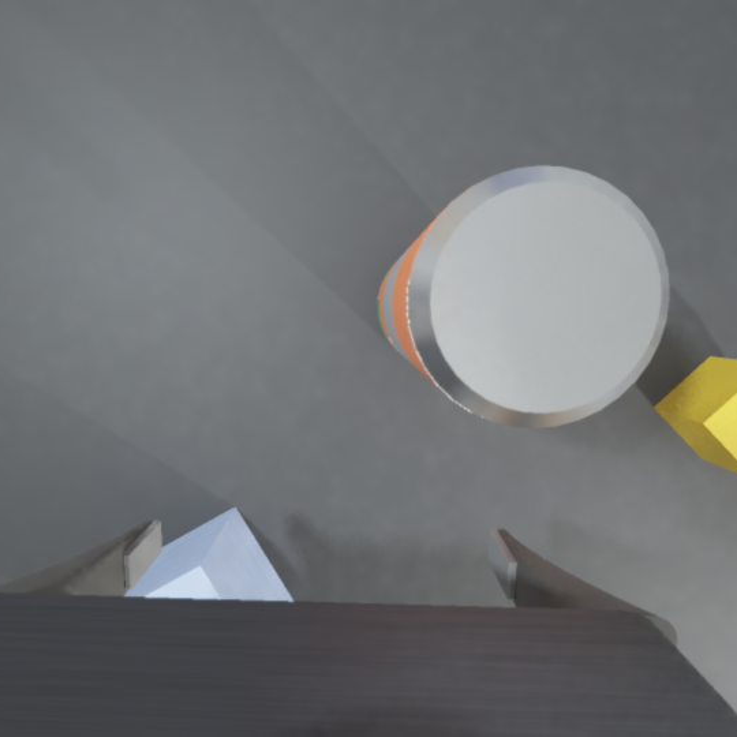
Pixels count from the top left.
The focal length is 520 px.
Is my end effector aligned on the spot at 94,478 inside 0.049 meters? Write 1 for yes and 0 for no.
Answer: 0
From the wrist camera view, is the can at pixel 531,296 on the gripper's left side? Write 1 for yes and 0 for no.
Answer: 0
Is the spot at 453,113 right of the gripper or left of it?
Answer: Right
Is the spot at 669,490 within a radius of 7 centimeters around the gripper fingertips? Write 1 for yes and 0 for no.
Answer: 0
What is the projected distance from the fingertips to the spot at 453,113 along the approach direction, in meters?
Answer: 0.087 meters
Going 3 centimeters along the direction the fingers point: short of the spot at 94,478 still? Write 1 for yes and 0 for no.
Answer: 1
